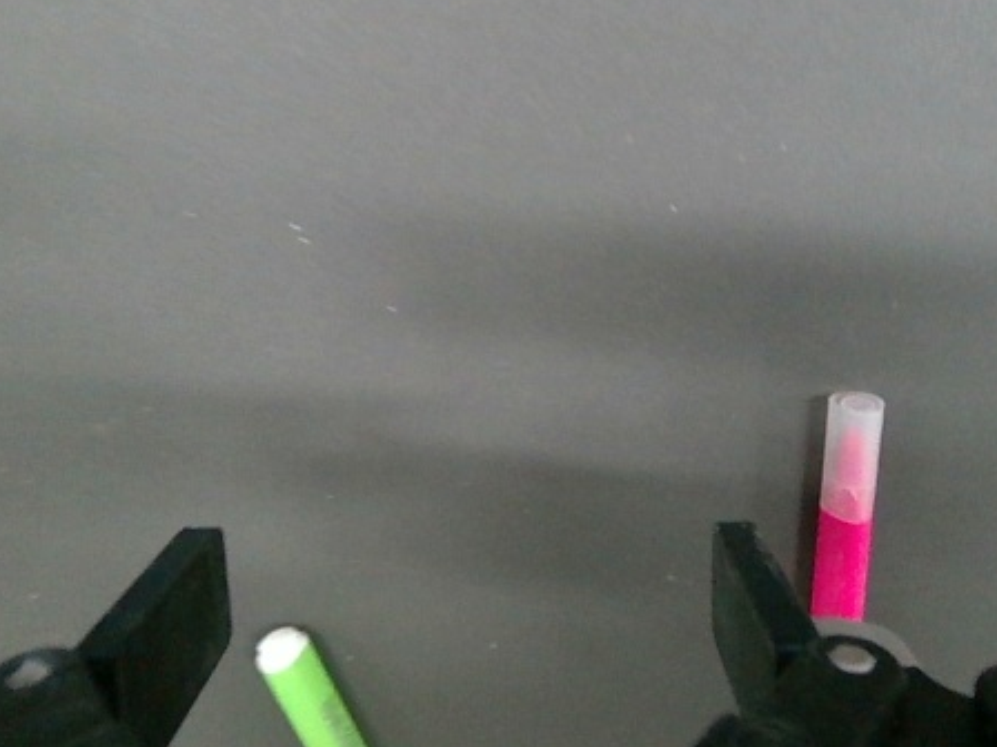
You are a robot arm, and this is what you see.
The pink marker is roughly 1.5 cm across.
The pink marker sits 24.5 cm from the camera.
